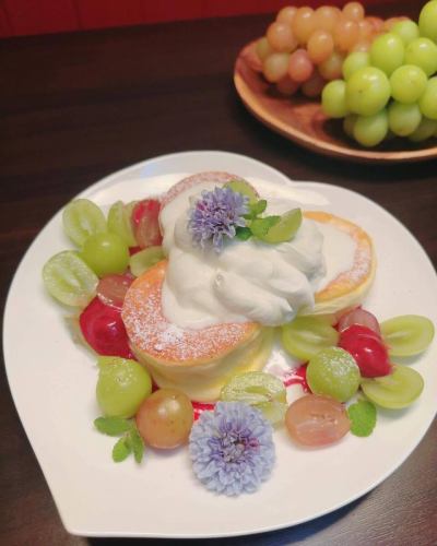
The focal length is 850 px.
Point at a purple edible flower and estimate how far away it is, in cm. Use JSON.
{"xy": [232, 448], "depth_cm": 43.6}
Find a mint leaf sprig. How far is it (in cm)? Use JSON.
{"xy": [126, 438], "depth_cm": 45.1}
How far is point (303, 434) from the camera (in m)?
0.446
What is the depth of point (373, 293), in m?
0.520
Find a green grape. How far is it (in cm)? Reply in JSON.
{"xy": [258, 393], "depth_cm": 46.2}
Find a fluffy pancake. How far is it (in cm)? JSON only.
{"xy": [189, 345], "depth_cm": 46.0}
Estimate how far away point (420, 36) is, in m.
0.619
